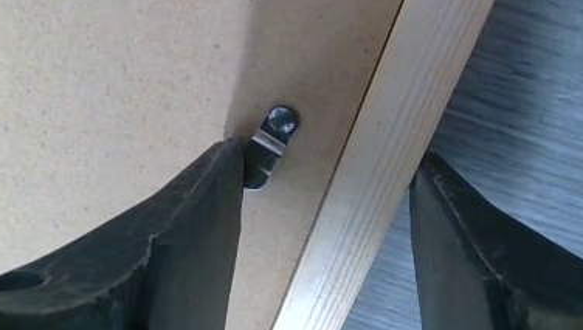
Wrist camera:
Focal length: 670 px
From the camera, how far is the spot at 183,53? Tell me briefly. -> The spot at 183,53 sits 13.9 centimeters from the camera.
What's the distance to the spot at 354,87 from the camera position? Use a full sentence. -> The distance from the camera to the spot at 354,87 is 13.4 centimeters.
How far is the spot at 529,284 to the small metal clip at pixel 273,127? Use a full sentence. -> Measured in 3D, the distance from the spot at 529,284 to the small metal clip at pixel 273,127 is 7.7 centimeters.
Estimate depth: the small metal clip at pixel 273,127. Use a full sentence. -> In this image, the depth of the small metal clip at pixel 273,127 is roughly 14.2 centimeters.
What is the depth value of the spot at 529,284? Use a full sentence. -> Looking through the camera, the spot at 529,284 is about 7.5 centimeters away.
